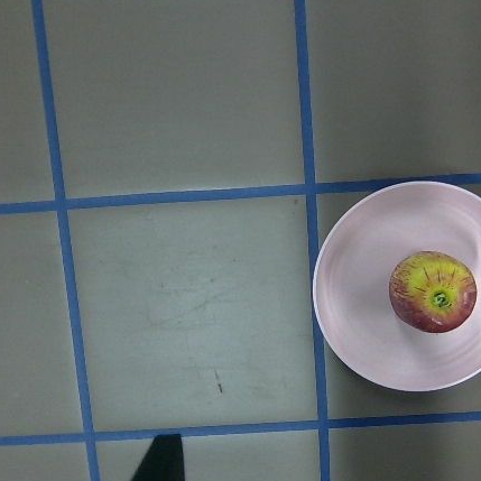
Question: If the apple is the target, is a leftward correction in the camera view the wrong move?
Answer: yes

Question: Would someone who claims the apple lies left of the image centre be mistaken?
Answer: yes

